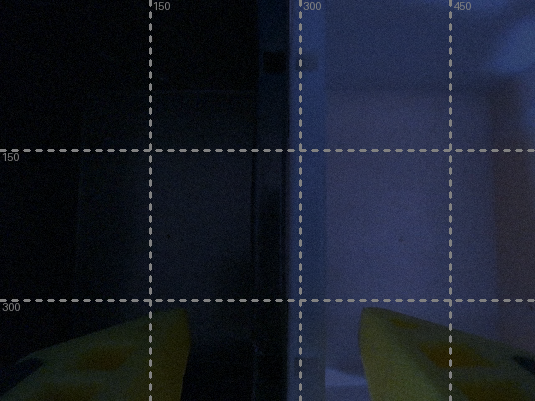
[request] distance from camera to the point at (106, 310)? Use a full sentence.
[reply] The point at (106, 310) appears at a camera distance of 17.0 centimeters.
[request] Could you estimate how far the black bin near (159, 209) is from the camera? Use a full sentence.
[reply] The black bin near (159, 209) sits 17.4 centimeters from the camera.
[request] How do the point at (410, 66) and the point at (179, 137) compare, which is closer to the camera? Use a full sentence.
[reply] Looking at the point at (410, 66) and the point at (179, 137), what sits nearer the lens is the point at (410, 66).
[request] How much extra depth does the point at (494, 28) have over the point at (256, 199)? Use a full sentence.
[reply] The depth gap between the point at (256, 199) and the farther point at (494, 28) is 2.4 centimeters.
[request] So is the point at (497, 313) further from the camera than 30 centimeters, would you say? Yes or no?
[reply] No.
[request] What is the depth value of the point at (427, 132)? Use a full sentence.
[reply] The camera depth at the point at (427, 132) is 17.2 centimeters.
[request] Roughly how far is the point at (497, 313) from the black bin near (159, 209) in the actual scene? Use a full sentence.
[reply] The distance separating the point at (497, 313) and the black bin near (159, 209) is roughly 18.3 centimeters.
